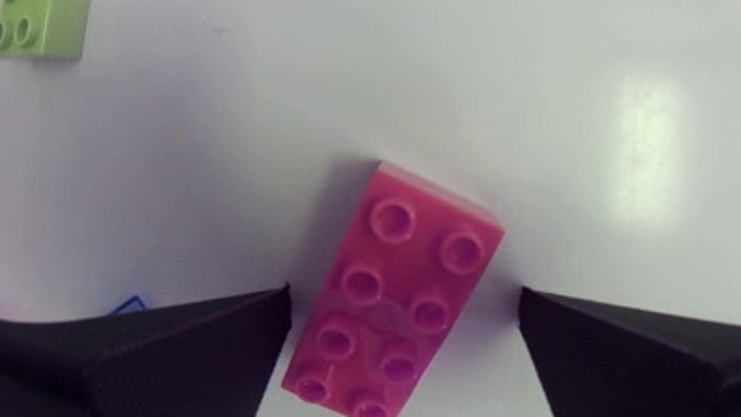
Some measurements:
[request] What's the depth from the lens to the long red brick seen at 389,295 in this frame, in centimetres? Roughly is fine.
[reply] 10
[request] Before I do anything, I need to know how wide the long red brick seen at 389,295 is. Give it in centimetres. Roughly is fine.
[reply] 3
